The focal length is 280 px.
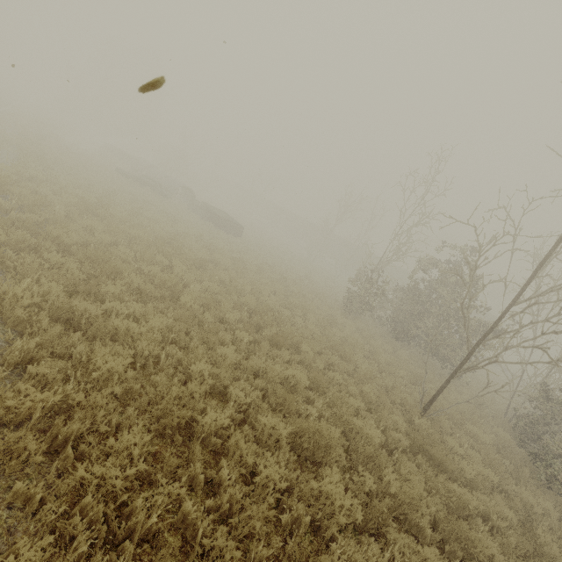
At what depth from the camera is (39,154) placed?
14961mm

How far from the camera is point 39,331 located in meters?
4.55

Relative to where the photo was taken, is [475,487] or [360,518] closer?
[360,518]

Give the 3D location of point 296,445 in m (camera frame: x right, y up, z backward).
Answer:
(0.30, -3.26, -5.57)

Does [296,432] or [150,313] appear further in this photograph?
[150,313]

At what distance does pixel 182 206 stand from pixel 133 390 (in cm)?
2327

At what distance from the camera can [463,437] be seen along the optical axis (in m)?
9.60

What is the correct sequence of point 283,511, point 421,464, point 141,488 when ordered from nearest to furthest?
point 141,488, point 283,511, point 421,464

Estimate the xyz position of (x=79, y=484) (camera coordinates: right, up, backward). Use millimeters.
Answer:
(-2262, -2282, -3154)

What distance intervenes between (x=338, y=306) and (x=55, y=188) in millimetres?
15939

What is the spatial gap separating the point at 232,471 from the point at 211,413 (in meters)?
0.92

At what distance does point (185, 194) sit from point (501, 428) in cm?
3094

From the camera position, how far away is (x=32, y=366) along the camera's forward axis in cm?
399

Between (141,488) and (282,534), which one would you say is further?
(282,534)

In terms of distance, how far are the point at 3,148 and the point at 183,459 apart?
18.7 meters

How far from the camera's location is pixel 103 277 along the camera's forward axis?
708cm

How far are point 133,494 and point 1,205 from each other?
903 centimetres

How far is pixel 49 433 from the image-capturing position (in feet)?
11.0

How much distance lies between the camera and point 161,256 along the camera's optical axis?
9977 millimetres

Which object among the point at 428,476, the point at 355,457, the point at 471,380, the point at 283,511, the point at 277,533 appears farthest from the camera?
the point at 471,380
